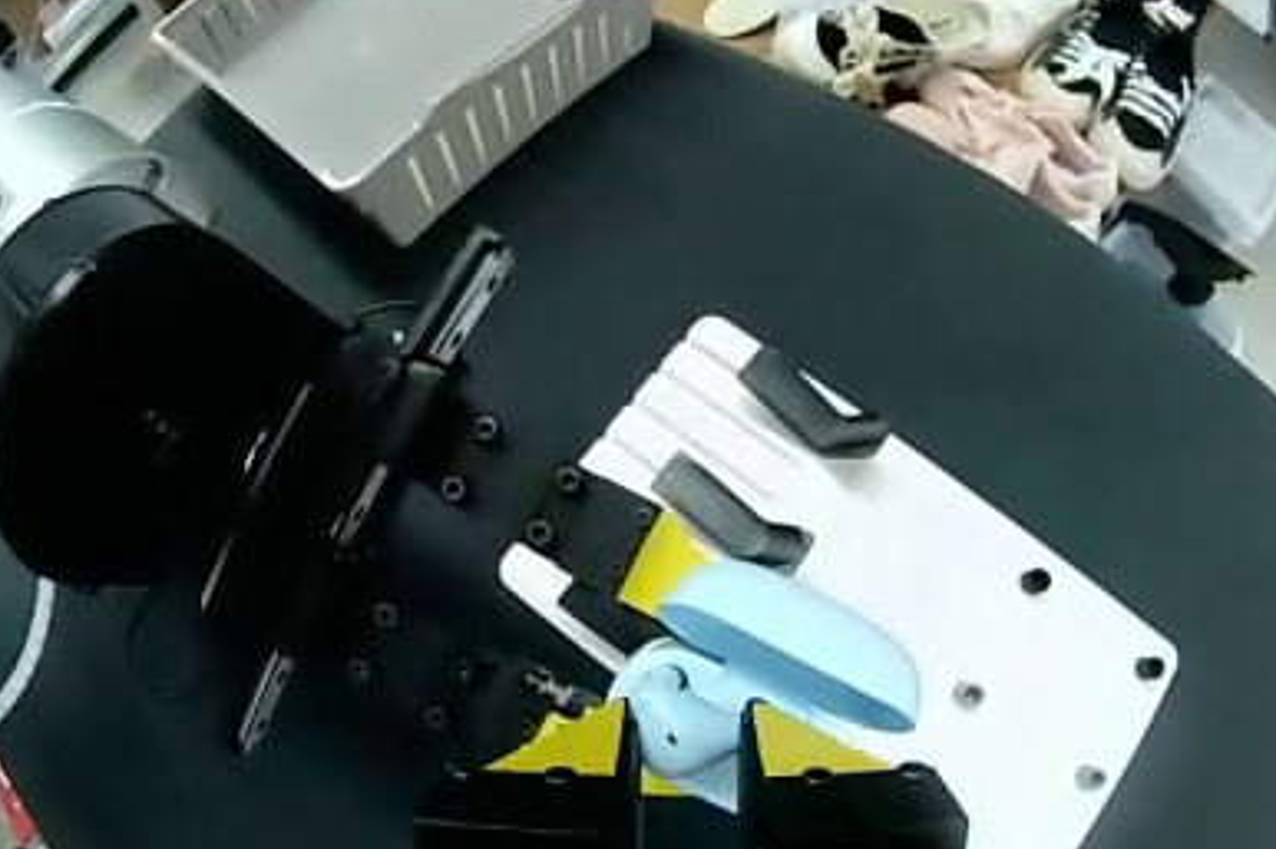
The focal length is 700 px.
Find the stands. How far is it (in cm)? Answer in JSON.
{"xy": [801, 407], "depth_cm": 29.7}
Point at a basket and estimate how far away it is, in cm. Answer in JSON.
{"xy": [484, 113], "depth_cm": 33.3}
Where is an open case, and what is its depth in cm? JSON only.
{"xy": [738, 665], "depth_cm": 11.4}
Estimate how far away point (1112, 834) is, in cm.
25.9
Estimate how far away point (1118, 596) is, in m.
0.296
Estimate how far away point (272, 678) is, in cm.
13.3
